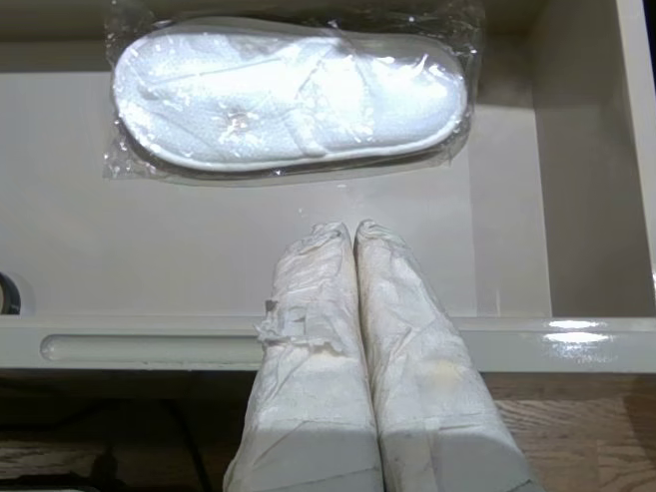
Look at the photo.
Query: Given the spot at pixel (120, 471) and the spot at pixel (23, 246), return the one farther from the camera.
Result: spot at pixel (120, 471)
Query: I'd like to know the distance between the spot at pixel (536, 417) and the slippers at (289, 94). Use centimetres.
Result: 57.1
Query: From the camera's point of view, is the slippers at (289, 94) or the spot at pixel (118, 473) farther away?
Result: spot at pixel (118, 473)
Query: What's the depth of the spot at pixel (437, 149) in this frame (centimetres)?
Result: 52.4
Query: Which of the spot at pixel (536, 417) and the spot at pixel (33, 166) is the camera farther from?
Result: spot at pixel (536, 417)
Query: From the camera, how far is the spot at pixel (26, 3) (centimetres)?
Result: 50.6
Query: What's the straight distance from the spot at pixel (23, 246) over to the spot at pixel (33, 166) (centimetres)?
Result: 6.8
